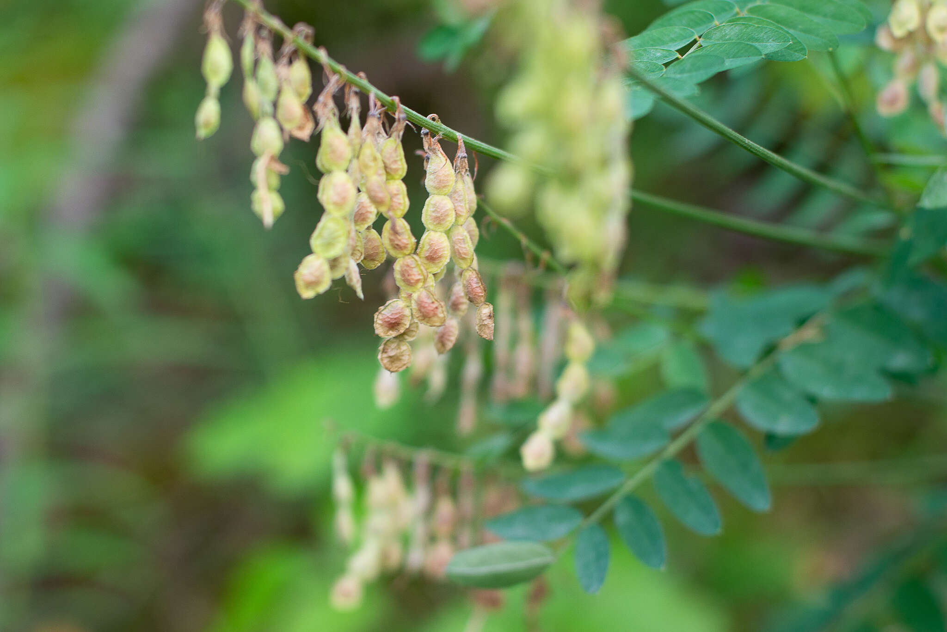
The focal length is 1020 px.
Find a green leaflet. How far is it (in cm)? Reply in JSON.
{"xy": [499, 564], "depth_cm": 21.8}
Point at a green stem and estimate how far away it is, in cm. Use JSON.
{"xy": [753, 145], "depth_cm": 19.4}
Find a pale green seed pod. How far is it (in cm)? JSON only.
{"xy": [217, 62], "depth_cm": 18.3}
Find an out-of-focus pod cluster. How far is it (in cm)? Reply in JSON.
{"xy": [409, 519], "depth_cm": 26.6}
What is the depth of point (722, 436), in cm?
24.8
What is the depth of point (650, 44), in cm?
21.2
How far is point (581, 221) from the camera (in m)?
0.145
